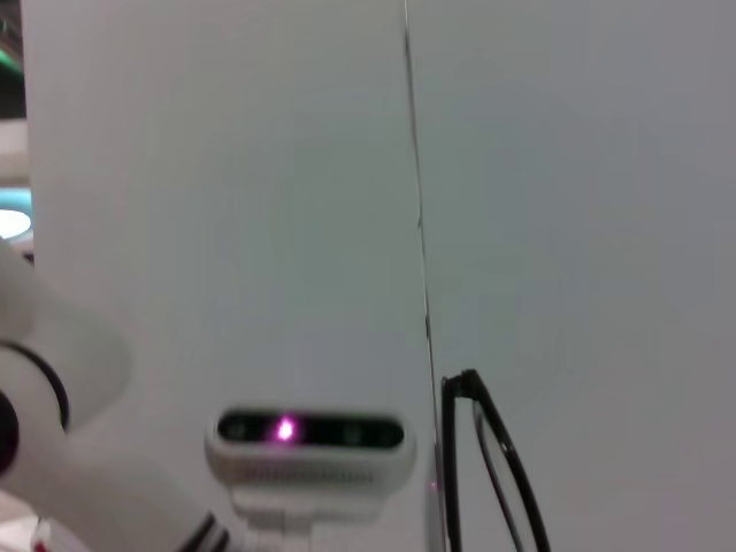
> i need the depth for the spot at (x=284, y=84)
0.715 m.
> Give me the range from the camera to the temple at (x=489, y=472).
0.710 m.
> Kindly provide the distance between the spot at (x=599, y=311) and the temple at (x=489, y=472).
0.200 m.
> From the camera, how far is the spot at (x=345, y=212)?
0.713 m.
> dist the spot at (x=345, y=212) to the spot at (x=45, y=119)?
0.314 m.
